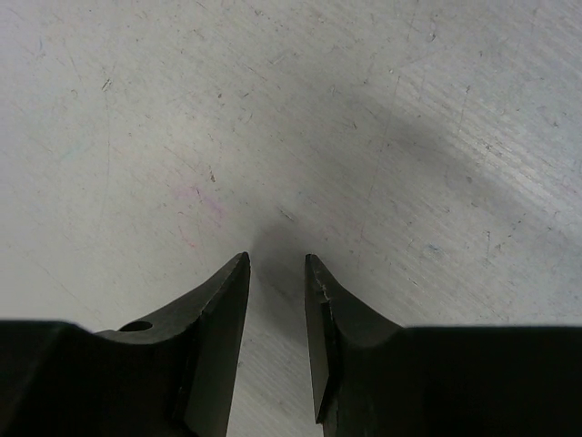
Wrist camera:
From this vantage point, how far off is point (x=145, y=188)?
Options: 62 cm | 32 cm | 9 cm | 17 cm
17 cm
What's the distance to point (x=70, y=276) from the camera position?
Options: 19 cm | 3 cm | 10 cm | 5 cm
19 cm
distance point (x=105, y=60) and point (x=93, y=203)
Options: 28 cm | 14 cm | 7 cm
7 cm
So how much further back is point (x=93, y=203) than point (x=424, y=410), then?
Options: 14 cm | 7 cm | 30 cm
14 cm
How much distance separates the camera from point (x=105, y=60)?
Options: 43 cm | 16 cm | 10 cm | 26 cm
16 cm
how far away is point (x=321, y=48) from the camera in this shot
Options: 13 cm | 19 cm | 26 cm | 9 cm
13 cm
